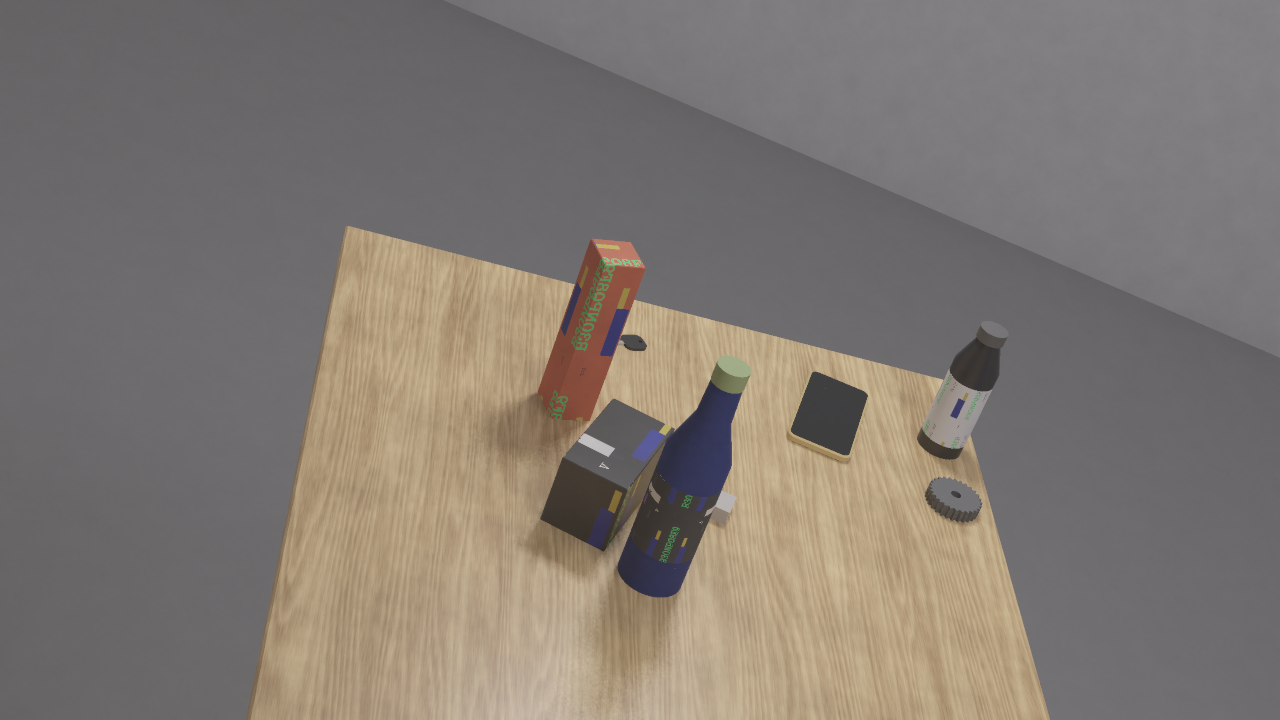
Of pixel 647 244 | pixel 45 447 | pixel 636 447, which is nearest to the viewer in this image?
pixel 636 447

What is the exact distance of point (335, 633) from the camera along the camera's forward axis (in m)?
1.611

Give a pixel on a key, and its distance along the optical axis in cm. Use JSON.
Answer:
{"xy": [633, 342], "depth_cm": 211.1}

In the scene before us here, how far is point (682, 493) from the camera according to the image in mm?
1715

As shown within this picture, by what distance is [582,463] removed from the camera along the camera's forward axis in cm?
178.0

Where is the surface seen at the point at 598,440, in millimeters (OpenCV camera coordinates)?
(-37, 72, 1818)

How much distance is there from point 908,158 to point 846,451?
8.866 feet

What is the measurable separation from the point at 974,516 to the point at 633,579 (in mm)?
430

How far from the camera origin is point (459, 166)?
416.2 cm

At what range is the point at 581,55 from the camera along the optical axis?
4783 millimetres

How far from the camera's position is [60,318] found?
10.855 feet

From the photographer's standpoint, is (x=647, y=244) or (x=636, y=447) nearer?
(x=636, y=447)

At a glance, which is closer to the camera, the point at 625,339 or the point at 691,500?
the point at 691,500

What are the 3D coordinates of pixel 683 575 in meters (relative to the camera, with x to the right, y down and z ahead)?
(0.038, 0.189, 1.778)

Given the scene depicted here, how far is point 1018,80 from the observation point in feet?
14.802

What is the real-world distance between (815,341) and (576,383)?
2.127 m

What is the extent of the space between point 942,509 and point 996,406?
2.052 metres

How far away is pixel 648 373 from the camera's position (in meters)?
2.076
